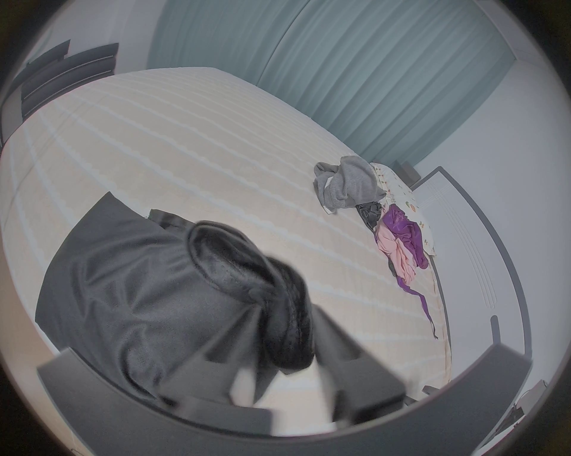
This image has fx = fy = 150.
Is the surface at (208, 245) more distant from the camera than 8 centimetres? Yes.
